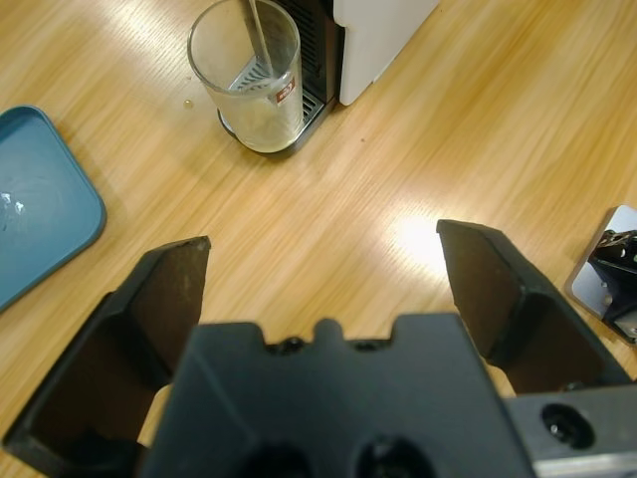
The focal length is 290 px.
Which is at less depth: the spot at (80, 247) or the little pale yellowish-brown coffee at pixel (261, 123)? the little pale yellowish-brown coffee at pixel (261, 123)
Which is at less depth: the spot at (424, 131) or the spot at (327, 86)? the spot at (327, 86)
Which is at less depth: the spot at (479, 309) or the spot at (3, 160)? the spot at (479, 309)
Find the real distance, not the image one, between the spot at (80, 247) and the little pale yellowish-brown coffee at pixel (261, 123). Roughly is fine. about 20 centimetres
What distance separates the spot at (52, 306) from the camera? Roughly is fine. about 27 centimetres
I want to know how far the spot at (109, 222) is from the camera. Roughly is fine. about 28 centimetres
